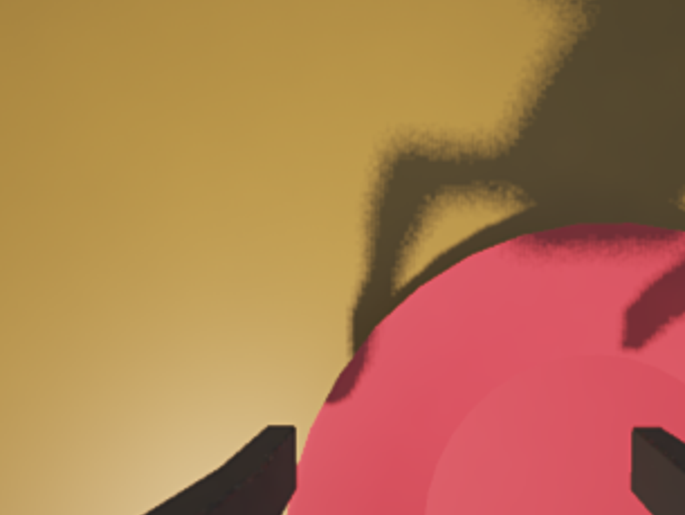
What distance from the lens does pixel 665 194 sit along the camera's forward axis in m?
0.197

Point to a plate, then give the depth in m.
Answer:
[526,507], 0.189 m

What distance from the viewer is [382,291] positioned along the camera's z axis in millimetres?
203

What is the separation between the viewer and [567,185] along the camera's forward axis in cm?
20.1

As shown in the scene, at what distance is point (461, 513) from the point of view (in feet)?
0.626

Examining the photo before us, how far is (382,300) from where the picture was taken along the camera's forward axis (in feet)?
0.665

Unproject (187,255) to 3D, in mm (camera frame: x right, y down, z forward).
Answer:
(-58, 0, 209)

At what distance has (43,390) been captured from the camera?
0.688ft

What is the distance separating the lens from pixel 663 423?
0.187 m

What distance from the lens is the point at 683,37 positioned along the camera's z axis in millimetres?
201

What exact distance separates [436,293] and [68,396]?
0.470ft

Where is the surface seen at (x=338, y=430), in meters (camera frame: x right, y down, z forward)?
(-0.001, 0.061, 0.180)
